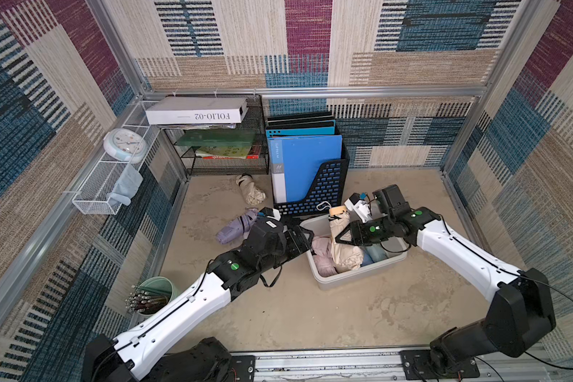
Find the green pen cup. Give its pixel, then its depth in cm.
(156, 285), 78.3 cm
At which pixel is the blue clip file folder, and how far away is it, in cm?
(296, 161), 91.7 cm
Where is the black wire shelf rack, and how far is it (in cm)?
(241, 148), 104.0 cm
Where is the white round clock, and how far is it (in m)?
(128, 146), 0.766 m
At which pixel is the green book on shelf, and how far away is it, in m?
(197, 138), 0.994 m
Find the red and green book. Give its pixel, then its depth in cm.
(253, 152), 103.4 cm
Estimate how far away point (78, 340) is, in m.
0.687
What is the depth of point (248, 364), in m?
0.753
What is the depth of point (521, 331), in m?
0.429
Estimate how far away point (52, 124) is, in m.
0.624
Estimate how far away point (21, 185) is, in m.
0.552
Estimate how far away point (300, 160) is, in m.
0.928
